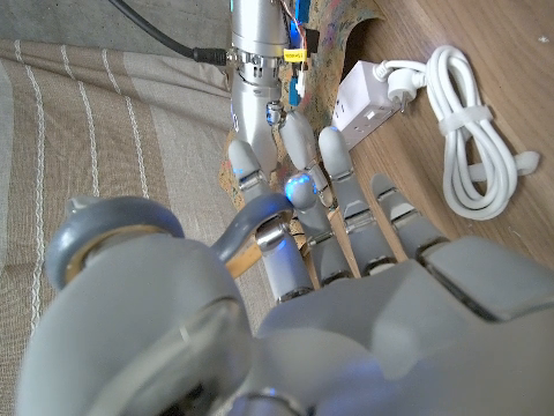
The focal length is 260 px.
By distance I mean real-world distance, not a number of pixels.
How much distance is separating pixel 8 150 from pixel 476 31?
97.3 cm

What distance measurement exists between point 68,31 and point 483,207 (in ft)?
3.988

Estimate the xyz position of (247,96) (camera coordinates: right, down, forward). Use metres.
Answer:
(-0.030, -0.111, 0.288)

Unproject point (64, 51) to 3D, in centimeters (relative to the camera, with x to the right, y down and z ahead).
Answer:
(-68.1, -46.4, 92.2)

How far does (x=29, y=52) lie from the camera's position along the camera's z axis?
2.916 ft

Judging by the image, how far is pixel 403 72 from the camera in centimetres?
24.8

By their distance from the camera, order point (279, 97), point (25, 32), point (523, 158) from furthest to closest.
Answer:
point (25, 32) > point (279, 97) > point (523, 158)

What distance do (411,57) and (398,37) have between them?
0.031 metres

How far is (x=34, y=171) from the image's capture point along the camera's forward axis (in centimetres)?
70.6

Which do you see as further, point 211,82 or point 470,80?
point 211,82

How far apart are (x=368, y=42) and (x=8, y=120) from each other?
92.2 cm

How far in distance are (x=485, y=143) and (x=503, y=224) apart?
0.212ft

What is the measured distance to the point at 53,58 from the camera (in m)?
0.902

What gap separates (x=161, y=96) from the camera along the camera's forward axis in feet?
3.118

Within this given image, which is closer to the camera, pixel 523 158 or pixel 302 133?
pixel 523 158

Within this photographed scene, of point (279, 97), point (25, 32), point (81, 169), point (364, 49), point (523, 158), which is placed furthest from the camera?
point (25, 32)

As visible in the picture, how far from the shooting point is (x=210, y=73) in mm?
1078

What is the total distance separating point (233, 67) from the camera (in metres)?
0.284

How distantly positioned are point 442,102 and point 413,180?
0.289 ft

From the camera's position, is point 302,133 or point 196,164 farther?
point 196,164

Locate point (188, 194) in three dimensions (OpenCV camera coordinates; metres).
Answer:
(-0.257, -0.035, 0.798)

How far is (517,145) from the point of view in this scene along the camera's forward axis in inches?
7.15

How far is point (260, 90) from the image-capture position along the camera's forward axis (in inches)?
11.04
